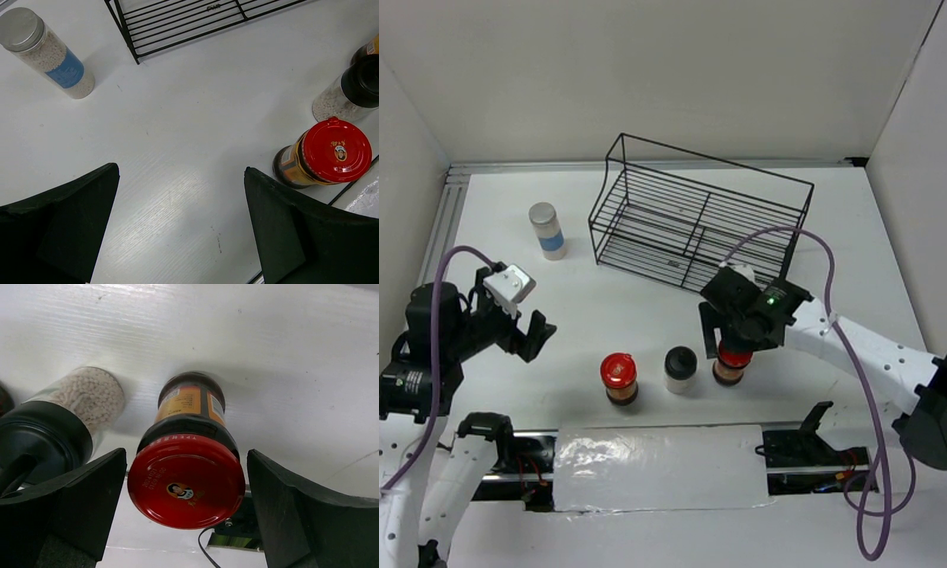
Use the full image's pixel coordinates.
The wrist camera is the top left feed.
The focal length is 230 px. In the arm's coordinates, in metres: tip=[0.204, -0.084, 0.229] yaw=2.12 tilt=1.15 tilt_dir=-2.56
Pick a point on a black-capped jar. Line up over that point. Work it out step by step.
Black-capped jar: at (355, 89)
Where the gripper would land: (197, 193)
Error right in the picture ≈ 0.197 m
Error up in the picture ≈ 0.116 m
Picture right, in the arm's axes = (cos(yaw), sin(yaw)) = (cos(2.12), sin(2.12)) = (-0.522, 0.853)
Picture up, in the arm's axes = (-sin(yaw), cos(yaw)) = (-0.853, -0.522)
Move = error right × picture right + error up × picture up = 0.197 × (-0.522, 0.853) + 0.116 × (-0.853, -0.522) = (-0.202, 0.107) m
New position = tip + move = (0.204, -0.084) + (-0.202, 0.107) = (0.002, 0.023) m
Length of the move = √((-0.202)² + 0.107²) = 0.229 m
Lined up before moving (within 0.02 m)? 0.229 ≥ 0.02, so no
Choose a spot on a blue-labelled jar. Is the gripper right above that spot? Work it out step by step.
Blue-labelled jar: at (47, 53)
Where the gripper would land: (197, 193)
Error right in the picture ≈ -0.196 m
Error up in the picture ≈ 0.175 m
Picture right, in the arm's axes = (cos(yaw), sin(yaw)) = (cos(2.12), sin(2.12)) = (-0.522, 0.853)
Picture up, in the arm's axes = (-sin(yaw), cos(yaw)) = (-0.853, -0.522)
Move = error right × picture right + error up × picture up = -0.196 × (-0.522, 0.853) + 0.175 × (-0.853, -0.522) = (-0.047, -0.259) m
New position = tip + move = (0.204, -0.084) + (-0.047, -0.259) = (0.157, -0.343) m
Length of the move = √((-0.047)² + (-0.259)²) = 0.263 m
Lined up (within 0.02 m)? 0.263 ≥ 0.02, so no
